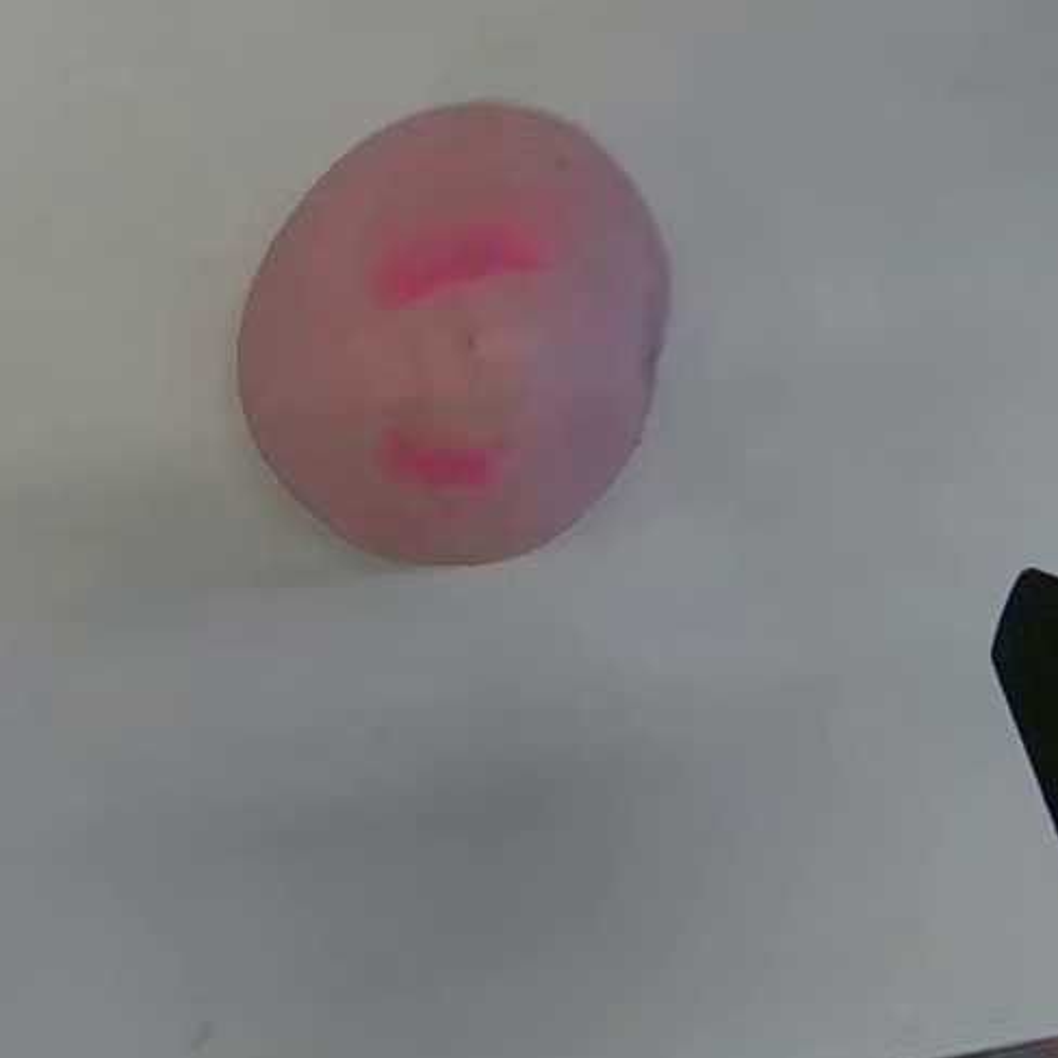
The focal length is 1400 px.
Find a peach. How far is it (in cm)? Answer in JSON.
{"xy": [454, 339], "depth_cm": 19.2}
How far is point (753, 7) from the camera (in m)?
0.225
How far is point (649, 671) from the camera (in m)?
0.251
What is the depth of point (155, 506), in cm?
23.6
